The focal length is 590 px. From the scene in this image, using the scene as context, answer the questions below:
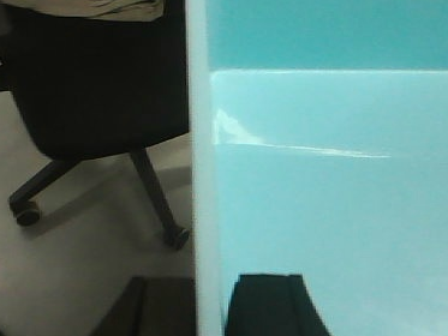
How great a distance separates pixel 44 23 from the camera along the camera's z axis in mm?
1000

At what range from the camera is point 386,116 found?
0.795 ft

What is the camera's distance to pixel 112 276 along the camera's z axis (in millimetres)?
1380

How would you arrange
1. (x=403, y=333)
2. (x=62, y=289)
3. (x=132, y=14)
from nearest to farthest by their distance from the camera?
(x=403, y=333) → (x=132, y=14) → (x=62, y=289)

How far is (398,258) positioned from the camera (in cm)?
21.9

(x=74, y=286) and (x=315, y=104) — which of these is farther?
(x=74, y=286)

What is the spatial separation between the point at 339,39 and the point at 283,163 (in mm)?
63

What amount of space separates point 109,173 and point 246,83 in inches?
53.78

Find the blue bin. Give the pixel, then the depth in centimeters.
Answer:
(400, 184), 22.8 centimeters

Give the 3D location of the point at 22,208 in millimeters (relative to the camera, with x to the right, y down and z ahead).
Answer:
(-501, 100, 1461)

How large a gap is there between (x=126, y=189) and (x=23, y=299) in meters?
0.380

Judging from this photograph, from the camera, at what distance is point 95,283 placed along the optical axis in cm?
136.8

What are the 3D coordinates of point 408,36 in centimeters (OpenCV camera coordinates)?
(7.9, -5.7, 25.6)

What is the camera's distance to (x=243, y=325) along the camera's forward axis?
95mm

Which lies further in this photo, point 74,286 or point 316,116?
point 74,286

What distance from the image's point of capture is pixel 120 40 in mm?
1069

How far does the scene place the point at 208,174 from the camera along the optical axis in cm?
12.7
